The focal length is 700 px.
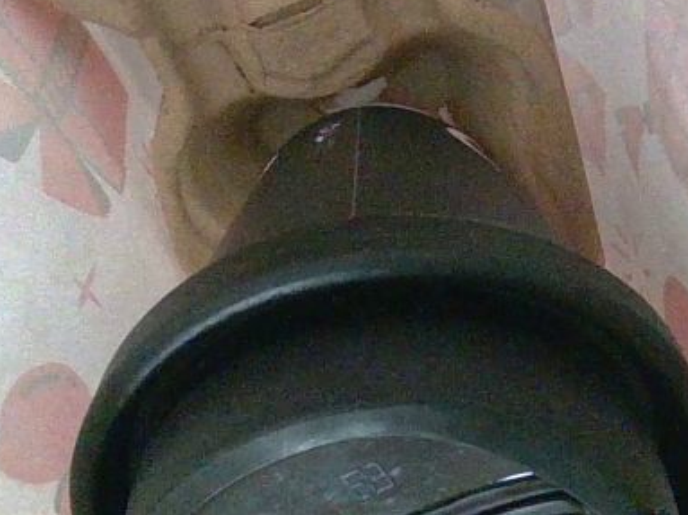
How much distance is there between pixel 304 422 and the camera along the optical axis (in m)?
0.066

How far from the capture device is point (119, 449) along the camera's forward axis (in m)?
0.085

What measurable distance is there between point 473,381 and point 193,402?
31 millimetres

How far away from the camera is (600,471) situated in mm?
68

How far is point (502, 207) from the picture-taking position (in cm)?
10.6

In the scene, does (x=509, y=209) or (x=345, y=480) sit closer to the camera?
(x=345, y=480)

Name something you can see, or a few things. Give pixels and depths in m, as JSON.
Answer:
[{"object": "moulded cardboard carrier", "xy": [293, 11], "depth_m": 0.152}]

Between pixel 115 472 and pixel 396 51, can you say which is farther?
pixel 396 51

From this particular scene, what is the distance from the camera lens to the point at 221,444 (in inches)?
2.72

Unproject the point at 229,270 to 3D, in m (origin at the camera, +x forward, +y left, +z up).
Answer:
(0.081, 0.013, -0.002)

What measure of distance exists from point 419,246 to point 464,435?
0.021 meters

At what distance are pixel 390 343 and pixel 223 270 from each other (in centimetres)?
2.2

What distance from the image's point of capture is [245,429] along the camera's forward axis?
0.069 m

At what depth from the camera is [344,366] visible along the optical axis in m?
0.071

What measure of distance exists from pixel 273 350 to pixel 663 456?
0.176 ft

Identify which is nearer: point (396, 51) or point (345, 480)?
point (345, 480)

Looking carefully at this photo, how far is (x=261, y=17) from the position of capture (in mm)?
153

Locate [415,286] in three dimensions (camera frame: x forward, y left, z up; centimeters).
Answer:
(7.6, -0.8, -0.3)
